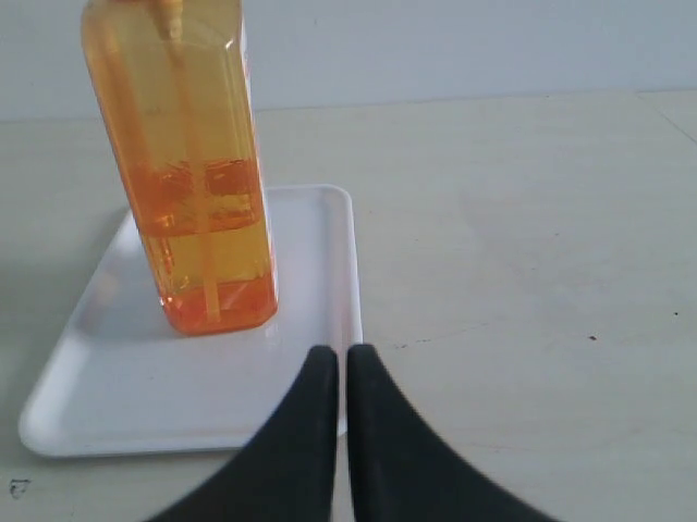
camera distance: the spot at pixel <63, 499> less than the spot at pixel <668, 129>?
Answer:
yes
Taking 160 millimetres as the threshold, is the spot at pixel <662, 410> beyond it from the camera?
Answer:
yes
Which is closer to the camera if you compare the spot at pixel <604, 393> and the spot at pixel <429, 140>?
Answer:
the spot at pixel <604, 393>
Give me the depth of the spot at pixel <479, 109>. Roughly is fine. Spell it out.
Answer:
six hundred thirty-three millimetres
